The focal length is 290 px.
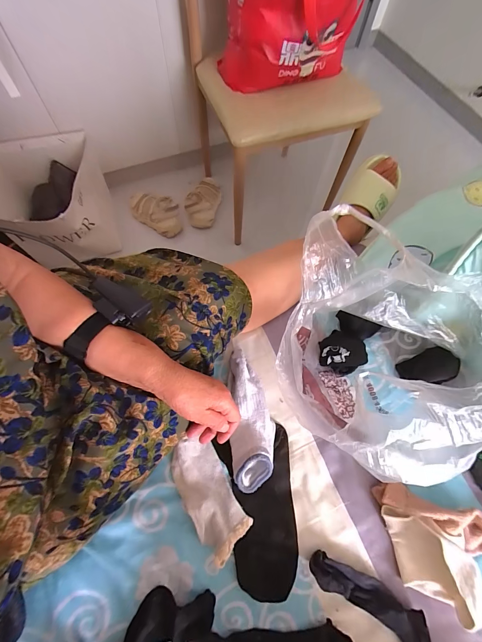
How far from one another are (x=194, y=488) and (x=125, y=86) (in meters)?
1.349

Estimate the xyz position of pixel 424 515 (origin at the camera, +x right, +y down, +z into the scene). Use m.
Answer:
(0.227, 0.242, 0.358)

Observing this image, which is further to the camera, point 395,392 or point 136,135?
point 136,135

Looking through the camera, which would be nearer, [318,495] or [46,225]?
[318,495]

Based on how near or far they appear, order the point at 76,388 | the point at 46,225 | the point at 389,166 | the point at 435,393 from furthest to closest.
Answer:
the point at 46,225
the point at 389,166
the point at 435,393
the point at 76,388

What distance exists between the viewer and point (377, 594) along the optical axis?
34.8cm

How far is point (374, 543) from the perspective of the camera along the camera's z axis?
1.255ft

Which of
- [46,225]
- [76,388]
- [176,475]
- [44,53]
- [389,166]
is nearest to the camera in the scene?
[76,388]

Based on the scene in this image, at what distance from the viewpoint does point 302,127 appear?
2.565 feet

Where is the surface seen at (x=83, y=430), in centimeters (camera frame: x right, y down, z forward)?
(-16.7, 11.6, 30.6)

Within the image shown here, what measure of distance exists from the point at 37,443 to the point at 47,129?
3.481 ft

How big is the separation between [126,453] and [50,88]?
159.5 cm

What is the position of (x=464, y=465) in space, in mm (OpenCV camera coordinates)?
(246, 160, 318)

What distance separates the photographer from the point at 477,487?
0.414 meters

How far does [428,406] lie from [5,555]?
0.378m

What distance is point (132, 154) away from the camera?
1279 millimetres

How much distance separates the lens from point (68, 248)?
0.909 meters

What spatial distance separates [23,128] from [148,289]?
0.895 metres

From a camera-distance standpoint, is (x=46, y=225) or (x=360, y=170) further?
(x=46, y=225)

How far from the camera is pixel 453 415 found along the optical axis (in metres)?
0.314

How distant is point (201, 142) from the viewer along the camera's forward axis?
1.146 metres

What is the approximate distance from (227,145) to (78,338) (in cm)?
111.5

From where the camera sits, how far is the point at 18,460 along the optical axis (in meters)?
0.202
